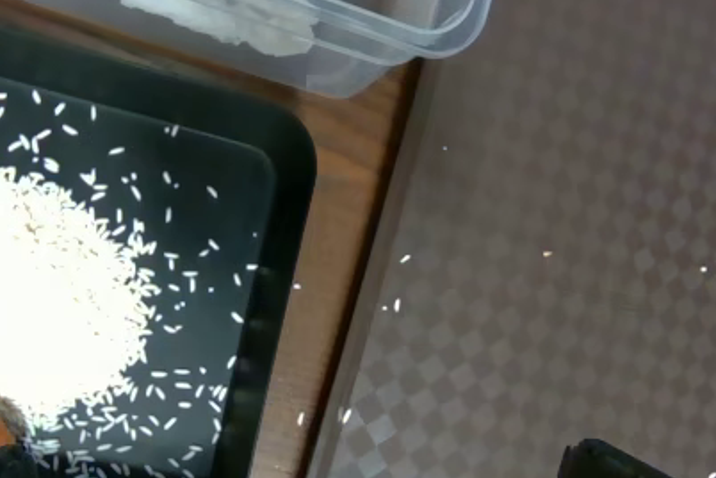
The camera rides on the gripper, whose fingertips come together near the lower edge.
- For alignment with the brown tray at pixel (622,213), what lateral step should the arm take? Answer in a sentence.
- Measured sideways from the fingers, the position of the brown tray at pixel (622,213) is 18.0 centimeters to the right.
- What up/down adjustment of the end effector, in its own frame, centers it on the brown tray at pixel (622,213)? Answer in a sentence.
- The up/down move of the end effector in its own frame that lines it up with the brown tray at pixel (622,213) is 4.0 centimeters down.
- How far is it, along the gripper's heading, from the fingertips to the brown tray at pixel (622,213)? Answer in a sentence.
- Only counting the approach direction, the brown tray at pixel (622,213) is forward of the fingertip plane by 22.9 centimeters.
